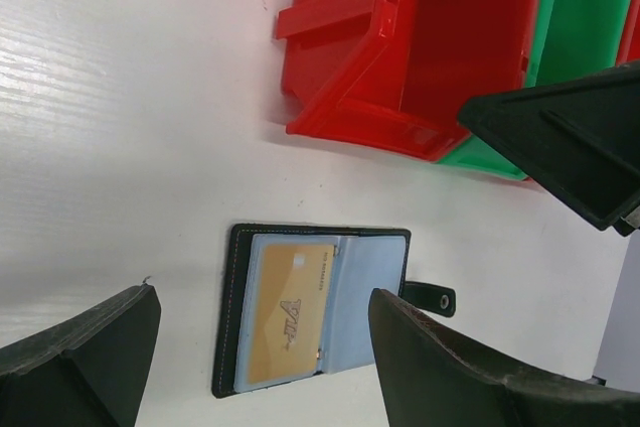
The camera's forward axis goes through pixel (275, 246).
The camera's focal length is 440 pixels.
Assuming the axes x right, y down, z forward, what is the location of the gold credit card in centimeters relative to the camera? [1.2, 1.1, 26.4]
